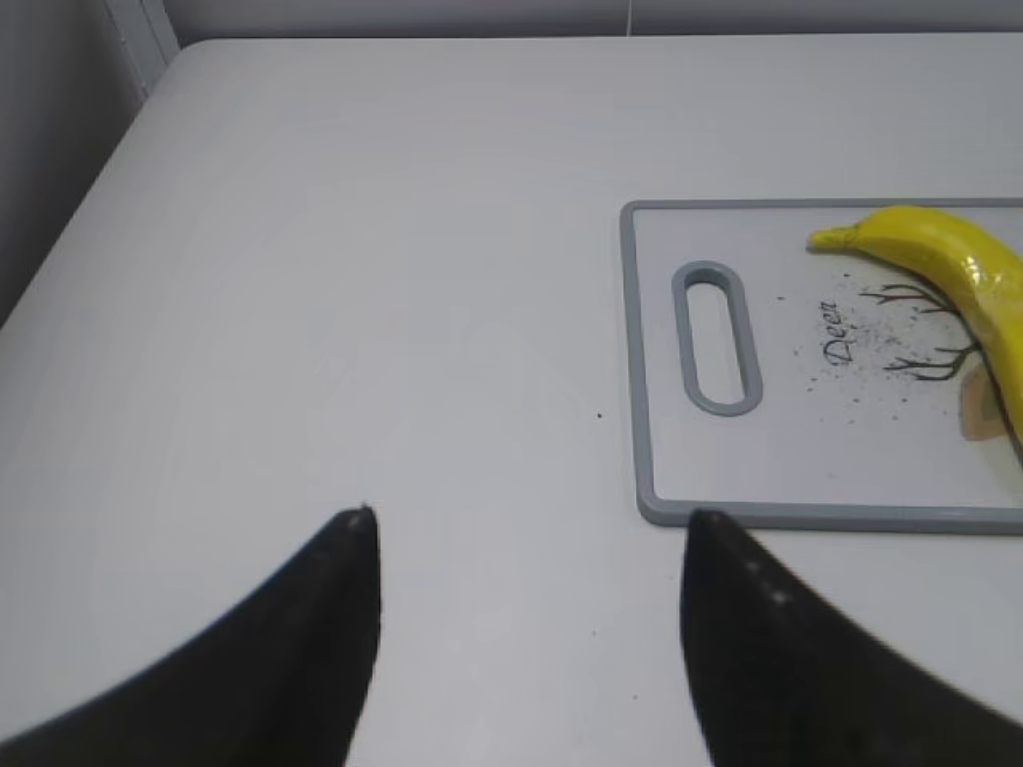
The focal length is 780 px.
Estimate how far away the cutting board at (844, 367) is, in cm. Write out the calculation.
Physical size: about 18.1 cm
Endpoints: (629, 369), (983, 367)
Size in the image = sqrt((983 - 629)^2 + (369 - 367)^2) = 354 px
Distance = focal length * physical size / size in the image = 780 * 18.1 / 354 = 39.9 cm
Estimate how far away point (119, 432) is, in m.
0.414
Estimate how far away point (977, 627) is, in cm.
33.4
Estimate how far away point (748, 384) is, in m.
0.411
